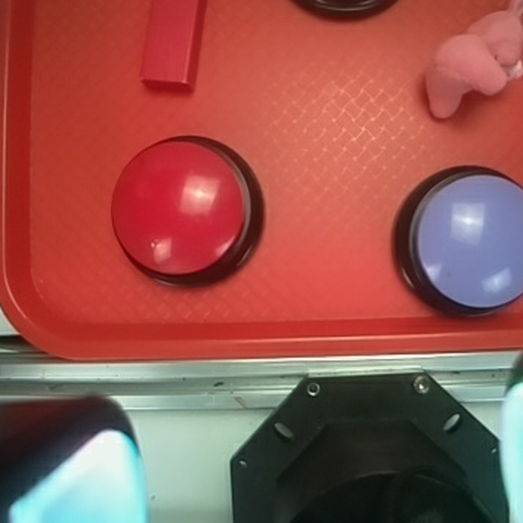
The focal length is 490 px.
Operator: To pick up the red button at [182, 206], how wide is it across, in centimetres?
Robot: Around 8.0 centimetres.
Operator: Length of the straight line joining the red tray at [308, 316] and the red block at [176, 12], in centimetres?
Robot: Around 19.5 centimetres.
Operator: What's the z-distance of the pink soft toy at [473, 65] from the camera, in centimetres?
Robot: Around 24.4 centimetres.
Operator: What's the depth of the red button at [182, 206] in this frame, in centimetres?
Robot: Around 25.7 centimetres.
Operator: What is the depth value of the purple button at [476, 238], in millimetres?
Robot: Around 255 millimetres.
